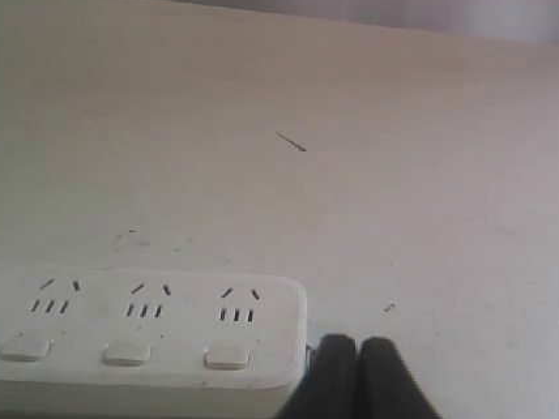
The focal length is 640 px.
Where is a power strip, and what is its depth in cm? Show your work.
Location: (38, 340)
Opposite edges: (118, 415), (125, 270)
Size in the image = sqrt((125 - 118)^2 + (415 - 270)^2) = 145 px
Physical size: about 6.5 cm
Depth = focal length * physical size / size in the image = 640 * 6.5 / 145 = 28.7 cm
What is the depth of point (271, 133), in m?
0.517
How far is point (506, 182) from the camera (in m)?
0.485
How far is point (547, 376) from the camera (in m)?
0.331
